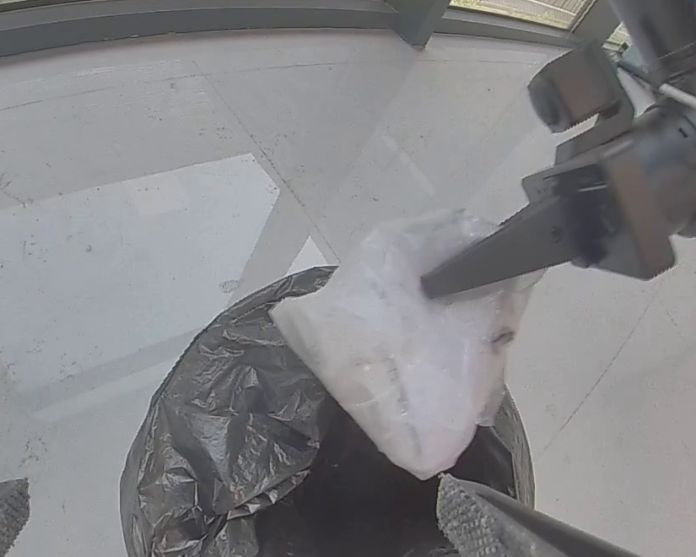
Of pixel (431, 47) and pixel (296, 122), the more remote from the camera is pixel (431, 47).
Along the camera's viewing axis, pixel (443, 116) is 922 millimeters out.
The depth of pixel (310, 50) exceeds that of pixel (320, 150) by 156 millimeters.
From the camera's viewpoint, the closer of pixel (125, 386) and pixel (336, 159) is pixel (125, 386).
